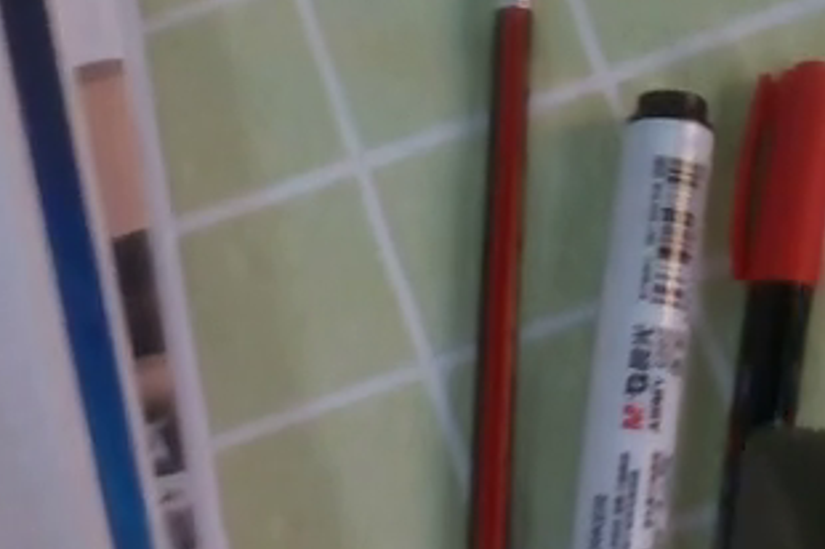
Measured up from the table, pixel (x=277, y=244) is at 0.0 centimetres.
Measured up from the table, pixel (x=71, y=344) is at 2.9 centimetres.
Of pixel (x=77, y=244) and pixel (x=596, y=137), pixel (x=596, y=137) is lower.
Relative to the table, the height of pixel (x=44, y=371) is 3.5 centimetres.
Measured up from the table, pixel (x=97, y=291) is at 2.5 centimetres.
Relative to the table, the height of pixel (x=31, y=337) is 3.6 centimetres.
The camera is 28.0 centimetres above the table.
